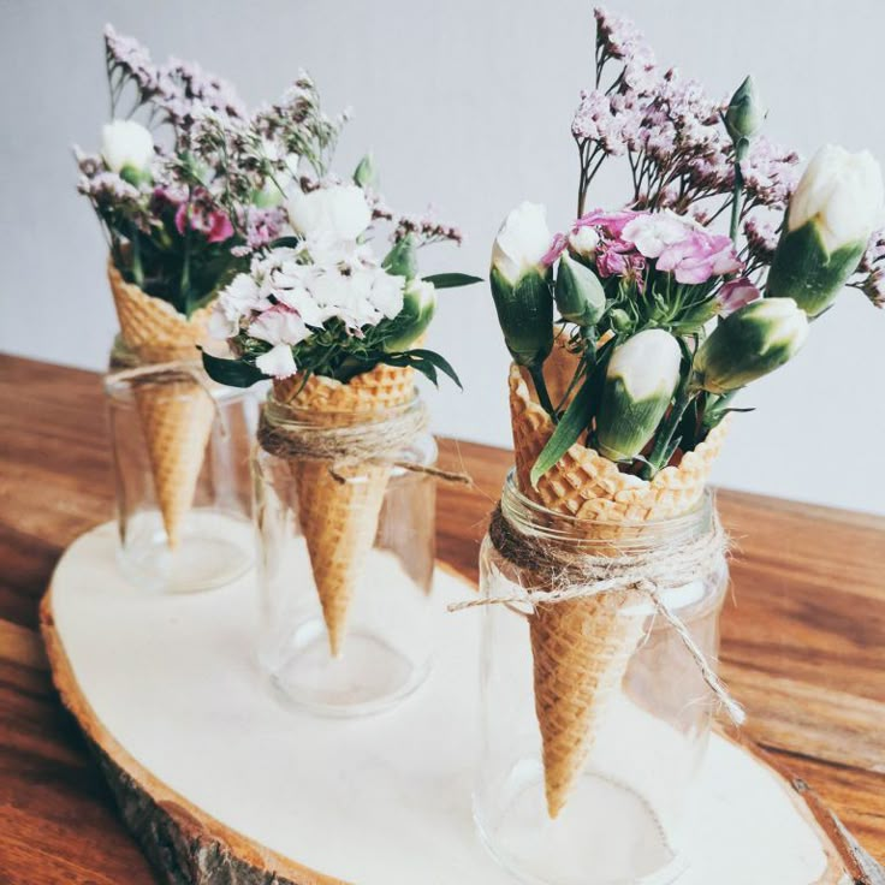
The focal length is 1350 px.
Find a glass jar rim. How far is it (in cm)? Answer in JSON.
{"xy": [600, 526], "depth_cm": 43.9}
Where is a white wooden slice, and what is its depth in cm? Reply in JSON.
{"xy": [337, 771], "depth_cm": 52.4}
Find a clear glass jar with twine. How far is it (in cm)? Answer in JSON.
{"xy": [346, 554], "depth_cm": 57.6}
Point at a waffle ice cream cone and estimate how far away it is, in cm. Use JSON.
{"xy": [589, 622], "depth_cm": 45.5}
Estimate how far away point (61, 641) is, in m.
0.605
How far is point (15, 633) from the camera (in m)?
0.623
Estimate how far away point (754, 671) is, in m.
0.597
